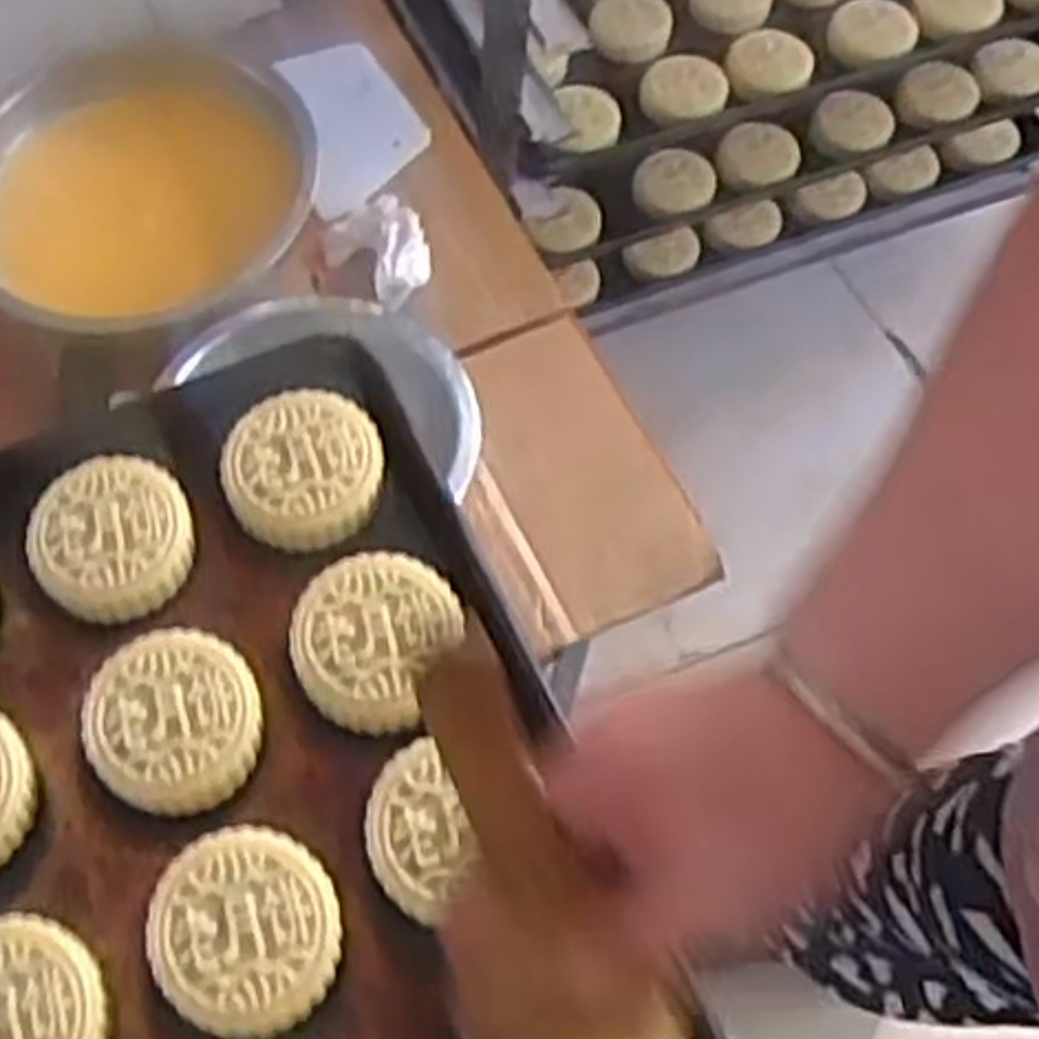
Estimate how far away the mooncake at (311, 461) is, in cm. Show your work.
Endpoints: (219, 470), (384, 470)
Physical span ≈ 7.5 cm
Span in pixels = 384 − 219 = 165 px
Focal length ≈ 1330 px
Distance from the camera = focal length × physical span / span in pixels = 1330 × 7.5 / 165 = 60.5 cm
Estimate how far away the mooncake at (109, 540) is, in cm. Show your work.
Endpoints: (109, 455), (109, 627)
Physical span ≈ 7.7 cm
Span in pixels = 627 − 455 = 172 px
Distance from the camera = focal length × physical span / span in pixels = 1330 × 7.7 / 172 = 59.5 cm
